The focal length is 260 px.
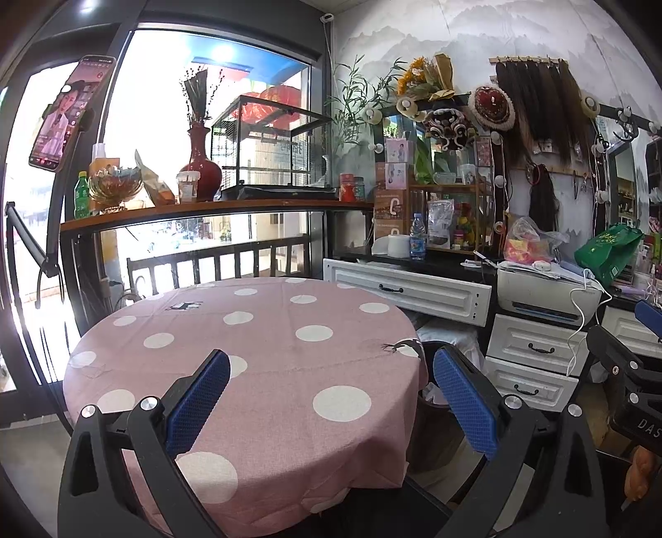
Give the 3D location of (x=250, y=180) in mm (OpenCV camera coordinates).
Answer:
(-436, -523, 1253)

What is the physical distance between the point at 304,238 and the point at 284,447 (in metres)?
1.731

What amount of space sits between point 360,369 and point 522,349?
0.748 metres

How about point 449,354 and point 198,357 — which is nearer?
point 449,354

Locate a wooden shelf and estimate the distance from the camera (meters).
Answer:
[215, 207], 0.824 meters

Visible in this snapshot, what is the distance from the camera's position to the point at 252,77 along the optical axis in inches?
64.48

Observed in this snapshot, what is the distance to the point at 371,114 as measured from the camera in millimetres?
1282

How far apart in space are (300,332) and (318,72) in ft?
6.462

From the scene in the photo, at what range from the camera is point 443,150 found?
1071mm

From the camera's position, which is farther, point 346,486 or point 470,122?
point 470,122

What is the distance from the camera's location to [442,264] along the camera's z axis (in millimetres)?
932

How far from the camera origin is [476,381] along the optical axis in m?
0.077

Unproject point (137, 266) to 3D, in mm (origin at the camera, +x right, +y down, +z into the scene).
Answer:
(-1047, -62, 1081)

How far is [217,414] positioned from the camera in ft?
0.826

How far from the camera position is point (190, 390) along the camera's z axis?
76 mm

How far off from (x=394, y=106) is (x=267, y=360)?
147.6 centimetres

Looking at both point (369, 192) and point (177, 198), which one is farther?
point (369, 192)

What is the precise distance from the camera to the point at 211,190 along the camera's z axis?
1045 millimetres

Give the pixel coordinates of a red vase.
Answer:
[201,170]
